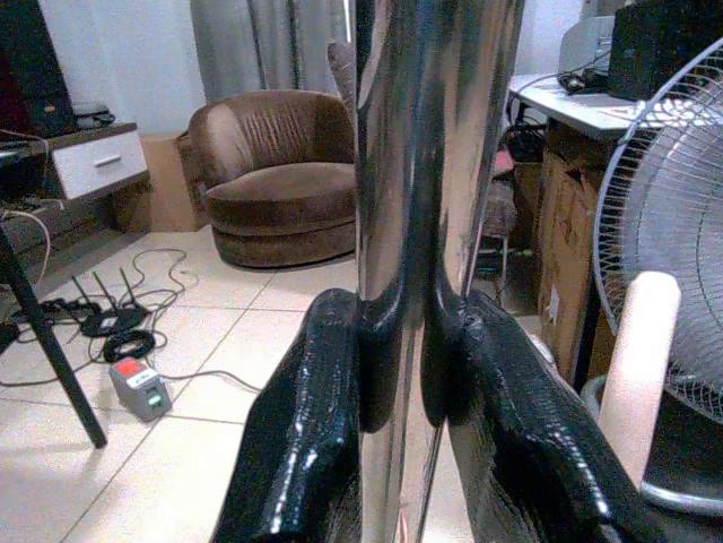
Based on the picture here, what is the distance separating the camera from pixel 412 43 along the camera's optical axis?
6.5 cm

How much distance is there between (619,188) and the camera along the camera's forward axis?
534 mm

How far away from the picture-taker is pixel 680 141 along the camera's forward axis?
0.497m

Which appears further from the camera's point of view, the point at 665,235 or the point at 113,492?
the point at 113,492

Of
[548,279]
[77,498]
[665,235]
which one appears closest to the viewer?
[665,235]

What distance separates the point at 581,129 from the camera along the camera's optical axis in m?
0.752

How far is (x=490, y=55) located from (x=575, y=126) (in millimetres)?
817

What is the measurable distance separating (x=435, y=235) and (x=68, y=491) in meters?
1.221

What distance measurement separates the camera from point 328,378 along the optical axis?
6.6 cm

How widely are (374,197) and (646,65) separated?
105.1 centimetres

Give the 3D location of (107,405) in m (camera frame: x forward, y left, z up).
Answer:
(1.220, 0.680, -0.371)

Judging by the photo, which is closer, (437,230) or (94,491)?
(437,230)

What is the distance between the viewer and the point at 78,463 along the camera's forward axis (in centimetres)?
105.5

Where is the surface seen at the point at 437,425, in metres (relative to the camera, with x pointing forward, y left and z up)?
(0.092, -0.015, -0.032)

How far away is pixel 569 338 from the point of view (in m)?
1.005

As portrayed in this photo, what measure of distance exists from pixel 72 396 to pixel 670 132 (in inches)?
47.36

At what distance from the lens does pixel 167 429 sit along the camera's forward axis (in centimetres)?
112.9

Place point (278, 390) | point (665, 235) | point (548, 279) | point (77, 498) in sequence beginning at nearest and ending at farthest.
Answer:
point (278, 390)
point (665, 235)
point (77, 498)
point (548, 279)

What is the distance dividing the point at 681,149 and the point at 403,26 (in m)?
0.559

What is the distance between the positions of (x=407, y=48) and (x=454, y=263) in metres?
0.033

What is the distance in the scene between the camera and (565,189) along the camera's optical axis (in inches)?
44.74

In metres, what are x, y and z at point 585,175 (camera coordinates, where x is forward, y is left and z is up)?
(0.979, -0.479, 0.194)

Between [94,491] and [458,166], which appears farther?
[94,491]
